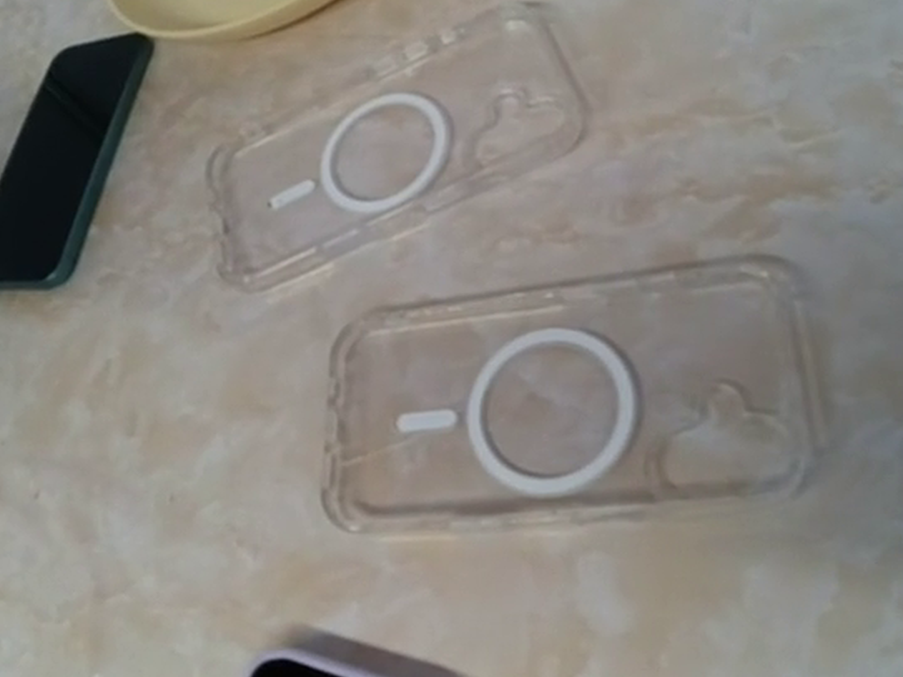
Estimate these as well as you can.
how big is the case at (647, 393) lengthwise
Answer in centimetres.
Answer: 16.0 cm
what is distance between the phone at (34, 228) and the case at (647, 393)
Answer in centimetres.
Answer: 29.4 cm
